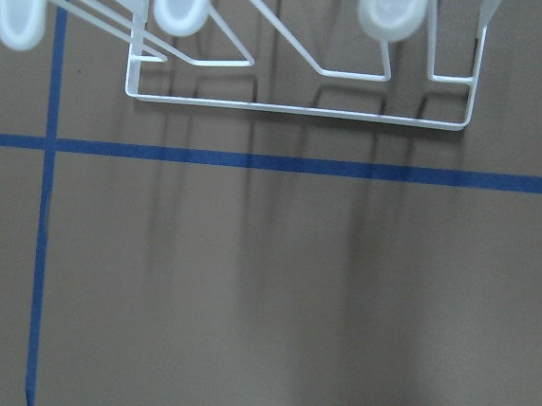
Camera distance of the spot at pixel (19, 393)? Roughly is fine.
Approx. 35 cm

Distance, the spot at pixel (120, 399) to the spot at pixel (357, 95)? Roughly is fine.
Approx. 28 cm

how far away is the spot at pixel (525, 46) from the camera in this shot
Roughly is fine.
Approx. 26 cm

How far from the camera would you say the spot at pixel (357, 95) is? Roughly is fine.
Approx. 28 cm

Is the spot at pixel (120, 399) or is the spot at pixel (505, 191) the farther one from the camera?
The spot at pixel (120, 399)

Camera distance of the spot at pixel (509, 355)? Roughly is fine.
Approx. 26 cm

